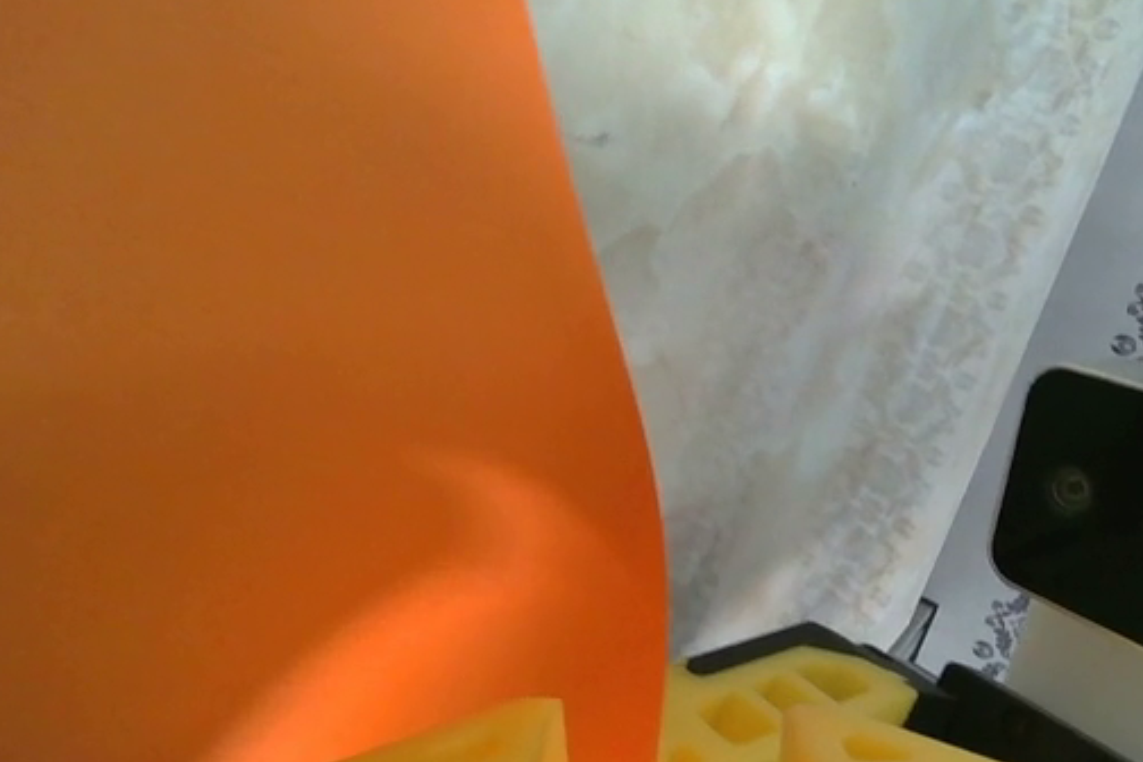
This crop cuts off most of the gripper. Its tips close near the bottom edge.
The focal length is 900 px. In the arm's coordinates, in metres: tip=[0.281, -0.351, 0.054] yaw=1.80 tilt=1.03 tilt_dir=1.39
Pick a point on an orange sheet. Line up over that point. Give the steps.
Orange sheet: at (307, 500)
Spot straight below the gripper: (439, 592)
Error right in the image ≈ -0.009 m
Error up in the image ≈ 0.025 m
Image right, in the arm's axes = (cos(yaw), sin(yaw)) = (cos(1.80), sin(1.80)) = (-0.227, 0.974)
Image up, in the arm's axes = (-sin(yaw), cos(yaw)) = (-0.974, -0.227)
Move = error right × image right + error up × image up = -0.009 × (-0.227, 0.974) + 0.025 × (-0.974, -0.227) = (-0.022, -0.014) m
Goal = tip + move = (0.281, -0.351) + (-0.022, -0.014) = (0.259, -0.365) m
Length of the move = √((-0.022)² + (-0.014)²) = 0.026 m
Lined up to begin with (within 0.02 m)? 0.026 ≥ 0.02, so no
